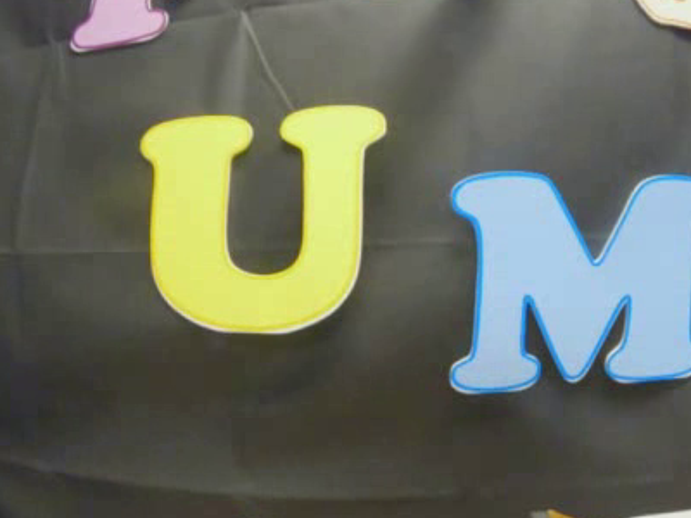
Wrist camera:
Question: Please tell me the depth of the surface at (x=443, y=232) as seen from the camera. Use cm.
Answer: 71.2

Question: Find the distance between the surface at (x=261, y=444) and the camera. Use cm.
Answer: 70.9

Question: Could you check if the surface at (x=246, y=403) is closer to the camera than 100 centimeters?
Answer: Yes

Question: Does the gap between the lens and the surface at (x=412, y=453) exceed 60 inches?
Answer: No

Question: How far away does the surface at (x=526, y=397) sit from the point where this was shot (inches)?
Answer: 26.4

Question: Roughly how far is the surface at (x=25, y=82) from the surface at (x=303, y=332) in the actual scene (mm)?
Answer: 688

